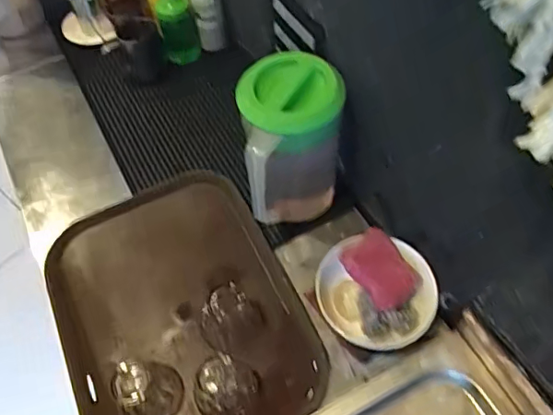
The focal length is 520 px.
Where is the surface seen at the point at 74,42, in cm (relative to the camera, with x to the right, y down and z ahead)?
(-39.7, -32.3, 101.9)

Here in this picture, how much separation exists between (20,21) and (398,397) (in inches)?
41.52

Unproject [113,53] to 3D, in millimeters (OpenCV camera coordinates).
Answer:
(-295, -278, 940)

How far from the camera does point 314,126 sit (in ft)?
1.963

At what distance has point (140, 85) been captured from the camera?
0.967 meters

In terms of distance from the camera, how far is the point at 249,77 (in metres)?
0.635

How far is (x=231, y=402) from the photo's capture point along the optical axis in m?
0.650

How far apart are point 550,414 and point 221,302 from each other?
15.18 inches

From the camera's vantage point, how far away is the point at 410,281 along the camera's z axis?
67.3cm

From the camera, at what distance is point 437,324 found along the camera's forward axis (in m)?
0.696

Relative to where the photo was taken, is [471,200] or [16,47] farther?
[16,47]

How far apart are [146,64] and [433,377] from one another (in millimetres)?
697

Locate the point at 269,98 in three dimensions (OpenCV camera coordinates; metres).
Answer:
(-0.008, -0.128, 0.607)

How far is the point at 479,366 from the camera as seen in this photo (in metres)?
0.618

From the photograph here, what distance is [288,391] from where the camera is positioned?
0.647m

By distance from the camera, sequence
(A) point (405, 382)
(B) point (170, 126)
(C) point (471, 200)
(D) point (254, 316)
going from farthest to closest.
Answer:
(B) point (170, 126)
(D) point (254, 316)
(A) point (405, 382)
(C) point (471, 200)

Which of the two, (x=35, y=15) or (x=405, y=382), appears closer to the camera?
(x=405, y=382)

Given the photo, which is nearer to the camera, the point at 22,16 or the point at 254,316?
the point at 254,316

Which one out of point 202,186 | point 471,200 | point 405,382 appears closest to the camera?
point 471,200

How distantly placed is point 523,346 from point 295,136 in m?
0.334

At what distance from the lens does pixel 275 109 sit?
598 millimetres

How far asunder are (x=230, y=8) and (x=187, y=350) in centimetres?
60.6

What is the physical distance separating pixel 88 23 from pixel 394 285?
2.440ft
